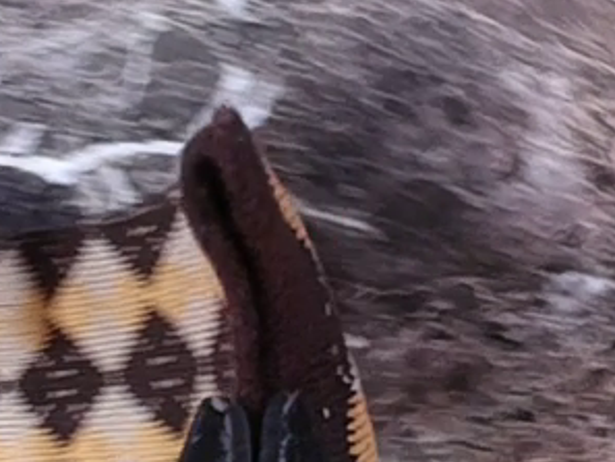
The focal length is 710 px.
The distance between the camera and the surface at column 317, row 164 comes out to 18 cm.
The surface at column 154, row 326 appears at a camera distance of 17 cm.
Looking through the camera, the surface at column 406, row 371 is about 17 cm away.
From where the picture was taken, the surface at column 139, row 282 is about 17 cm away.
